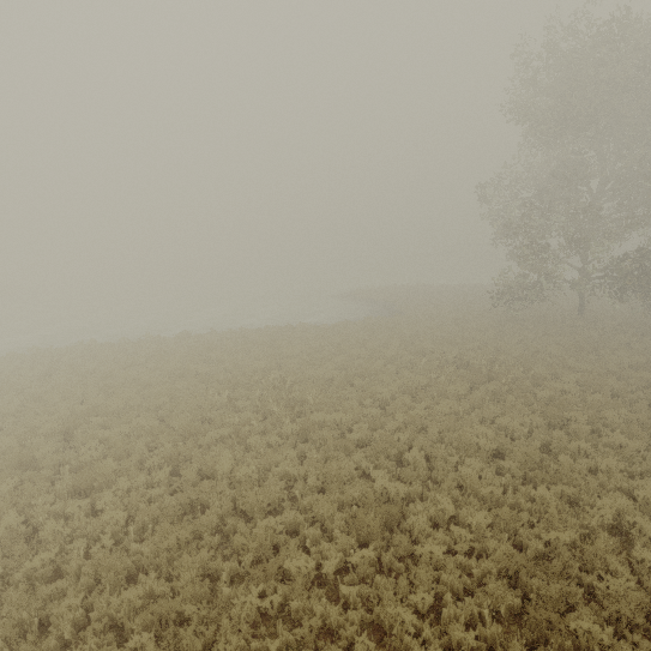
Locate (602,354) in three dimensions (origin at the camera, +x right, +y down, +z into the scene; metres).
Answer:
(14.17, 1.52, 18.91)

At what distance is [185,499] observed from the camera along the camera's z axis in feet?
30.4

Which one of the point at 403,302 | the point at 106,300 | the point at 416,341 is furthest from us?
the point at 106,300

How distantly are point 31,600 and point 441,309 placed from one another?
28203 mm

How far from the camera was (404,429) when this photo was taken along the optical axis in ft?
38.1

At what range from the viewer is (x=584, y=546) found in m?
6.85

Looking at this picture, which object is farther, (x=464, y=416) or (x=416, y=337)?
(x=416, y=337)

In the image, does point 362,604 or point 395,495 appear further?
point 395,495

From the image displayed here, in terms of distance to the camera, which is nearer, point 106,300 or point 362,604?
point 362,604

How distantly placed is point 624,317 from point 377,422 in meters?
24.0

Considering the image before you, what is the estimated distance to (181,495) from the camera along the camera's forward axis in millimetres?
9125

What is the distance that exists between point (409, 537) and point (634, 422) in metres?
9.13

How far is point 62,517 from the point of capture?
9274 millimetres

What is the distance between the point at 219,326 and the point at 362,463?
21778mm

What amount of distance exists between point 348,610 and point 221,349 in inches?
702

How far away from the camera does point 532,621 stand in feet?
19.3

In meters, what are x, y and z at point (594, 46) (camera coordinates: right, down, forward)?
(13.57, -14.03, 19.15)

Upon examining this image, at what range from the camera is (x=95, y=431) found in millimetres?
12619

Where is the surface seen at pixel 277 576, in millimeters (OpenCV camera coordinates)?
(-886, 4712, 7098)

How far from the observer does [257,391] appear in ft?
49.4

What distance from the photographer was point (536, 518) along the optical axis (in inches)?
311

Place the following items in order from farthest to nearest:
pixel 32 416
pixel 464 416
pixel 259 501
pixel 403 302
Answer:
pixel 403 302, pixel 32 416, pixel 464 416, pixel 259 501
